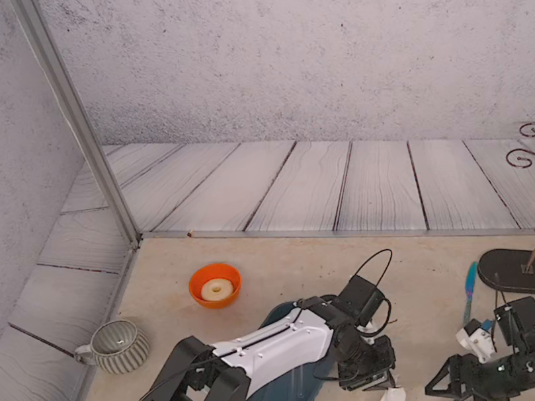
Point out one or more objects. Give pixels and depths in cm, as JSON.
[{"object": "cream ring donut", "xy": [213, 289], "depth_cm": 107.6}, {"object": "grey striped ceramic mug", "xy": [107, 349], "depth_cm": 100.8}]
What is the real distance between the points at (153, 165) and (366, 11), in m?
0.572
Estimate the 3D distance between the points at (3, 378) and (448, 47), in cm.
95.5
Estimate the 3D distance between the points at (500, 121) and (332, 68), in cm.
37.0
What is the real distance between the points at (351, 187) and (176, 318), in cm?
49.4
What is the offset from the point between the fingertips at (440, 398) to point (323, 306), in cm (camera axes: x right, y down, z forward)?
-19.3, -16.5, -13.8
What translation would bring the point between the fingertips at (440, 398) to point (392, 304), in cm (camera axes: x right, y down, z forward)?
-5.6, -14.1, 24.8
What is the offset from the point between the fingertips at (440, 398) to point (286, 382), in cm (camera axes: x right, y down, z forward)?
-27.4, -0.1, 11.4
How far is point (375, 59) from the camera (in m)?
0.946
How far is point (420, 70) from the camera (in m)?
0.967
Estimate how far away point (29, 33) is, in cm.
87.0
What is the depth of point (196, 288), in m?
1.072
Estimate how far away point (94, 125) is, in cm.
104.2
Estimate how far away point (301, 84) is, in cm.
98.7
